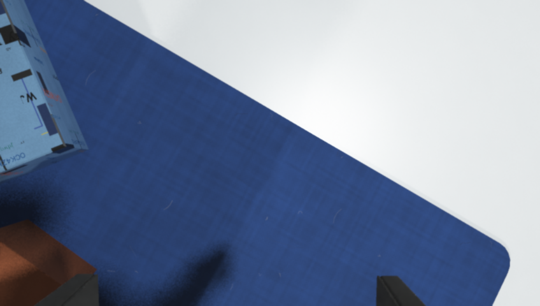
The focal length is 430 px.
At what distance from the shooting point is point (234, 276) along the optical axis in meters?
0.28

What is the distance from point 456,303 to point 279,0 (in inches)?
9.49

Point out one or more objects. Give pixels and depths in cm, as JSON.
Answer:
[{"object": "block", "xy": [34, 264], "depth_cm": 21.3}]

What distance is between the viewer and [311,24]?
0.29 metres

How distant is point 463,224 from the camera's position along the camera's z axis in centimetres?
30.4

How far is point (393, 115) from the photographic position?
0.30 m

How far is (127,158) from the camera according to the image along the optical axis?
0.27 metres

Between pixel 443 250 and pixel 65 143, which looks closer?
pixel 65 143

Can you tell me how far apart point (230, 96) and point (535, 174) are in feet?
0.75

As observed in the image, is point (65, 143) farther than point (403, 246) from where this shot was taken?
No

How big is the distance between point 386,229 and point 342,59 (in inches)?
4.70

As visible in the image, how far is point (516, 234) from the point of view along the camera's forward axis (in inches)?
12.31

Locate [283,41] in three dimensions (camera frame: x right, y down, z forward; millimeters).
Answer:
(9, -74, 289)

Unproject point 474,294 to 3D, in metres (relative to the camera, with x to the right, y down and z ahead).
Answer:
(0.143, 0.099, 0.304)

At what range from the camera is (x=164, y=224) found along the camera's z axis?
0.27 meters

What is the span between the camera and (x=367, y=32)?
29.8cm

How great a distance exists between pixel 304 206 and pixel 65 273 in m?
0.14

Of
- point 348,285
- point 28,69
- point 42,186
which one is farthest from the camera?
point 348,285
